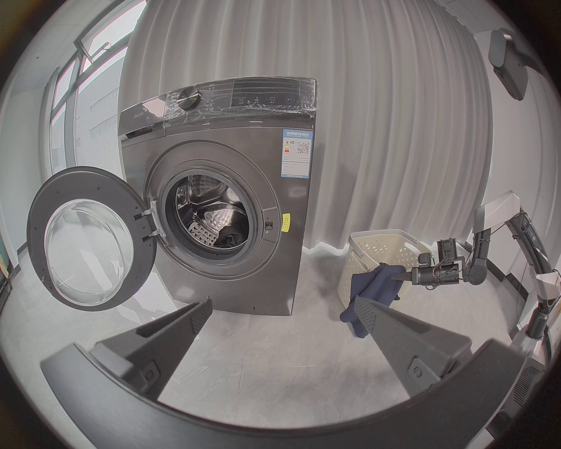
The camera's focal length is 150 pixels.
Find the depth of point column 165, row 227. Approximately 17.2 in.
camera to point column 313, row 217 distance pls Depth: 38.7 in.
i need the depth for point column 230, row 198 Point column 230, row 198 sits about 27.0 in away.
